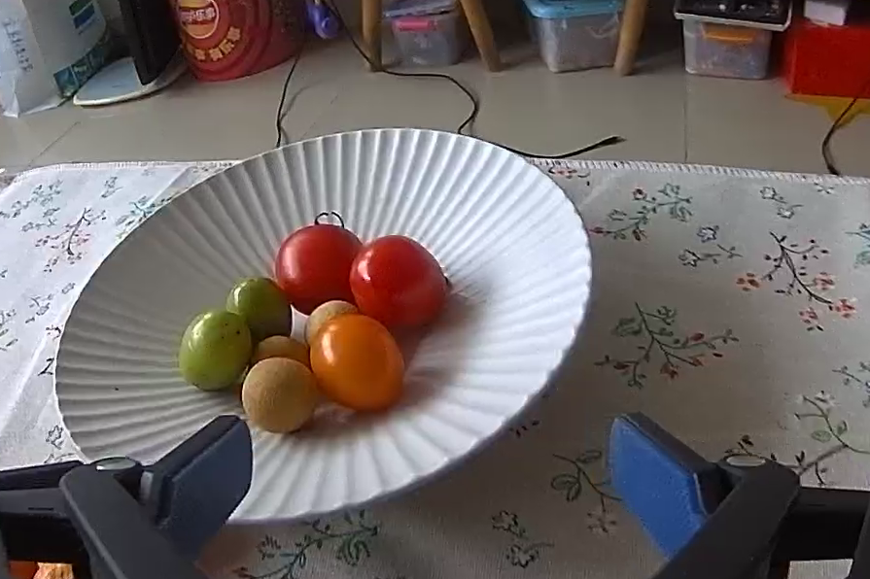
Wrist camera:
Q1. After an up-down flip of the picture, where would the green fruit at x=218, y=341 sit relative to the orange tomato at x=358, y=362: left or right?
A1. left

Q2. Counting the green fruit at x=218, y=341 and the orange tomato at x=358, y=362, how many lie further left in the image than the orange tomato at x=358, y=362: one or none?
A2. one

